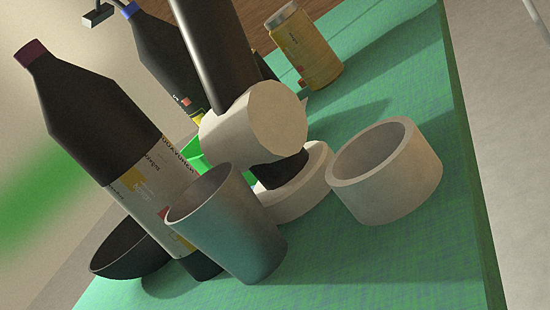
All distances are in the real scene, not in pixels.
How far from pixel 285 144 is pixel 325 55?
0.366 metres

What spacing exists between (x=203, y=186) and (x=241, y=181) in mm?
68

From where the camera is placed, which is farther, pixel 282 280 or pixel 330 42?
pixel 330 42

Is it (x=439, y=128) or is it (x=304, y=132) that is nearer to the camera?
(x=439, y=128)

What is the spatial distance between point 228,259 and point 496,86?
2065 millimetres

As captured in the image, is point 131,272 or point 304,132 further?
point 131,272

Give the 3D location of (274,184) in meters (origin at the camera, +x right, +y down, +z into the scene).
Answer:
(0.000, 0.032, 0.535)

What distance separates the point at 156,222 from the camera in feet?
1.723

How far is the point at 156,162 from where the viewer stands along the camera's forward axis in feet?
1.684

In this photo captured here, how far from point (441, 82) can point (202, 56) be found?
273mm

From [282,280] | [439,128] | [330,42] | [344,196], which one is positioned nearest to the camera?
[344,196]

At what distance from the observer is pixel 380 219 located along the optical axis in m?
0.414

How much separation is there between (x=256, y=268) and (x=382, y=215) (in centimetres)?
13.5

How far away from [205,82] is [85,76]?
0.399ft

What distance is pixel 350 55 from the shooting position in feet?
2.985

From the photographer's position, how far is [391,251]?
14.98 inches

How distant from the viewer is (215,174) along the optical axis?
1.670 ft

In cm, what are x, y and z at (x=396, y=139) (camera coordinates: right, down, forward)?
(11.4, -1.5, 45.9)

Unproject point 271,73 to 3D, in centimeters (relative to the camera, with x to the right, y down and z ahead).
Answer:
(-0.6, -15.0, 89.8)

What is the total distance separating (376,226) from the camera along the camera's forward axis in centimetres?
42.1

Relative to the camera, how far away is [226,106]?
51.3cm

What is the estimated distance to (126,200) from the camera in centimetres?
51.8

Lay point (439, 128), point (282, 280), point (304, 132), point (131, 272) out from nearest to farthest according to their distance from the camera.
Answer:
1. point (282, 280)
2. point (439, 128)
3. point (304, 132)
4. point (131, 272)
